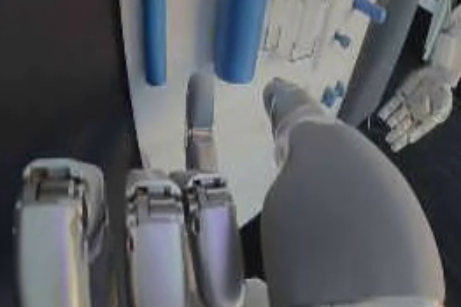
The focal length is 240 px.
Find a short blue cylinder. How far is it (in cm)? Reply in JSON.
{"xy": [241, 23], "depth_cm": 14.6}
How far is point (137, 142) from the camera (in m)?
0.17
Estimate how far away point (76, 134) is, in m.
0.13
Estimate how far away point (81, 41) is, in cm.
11.0
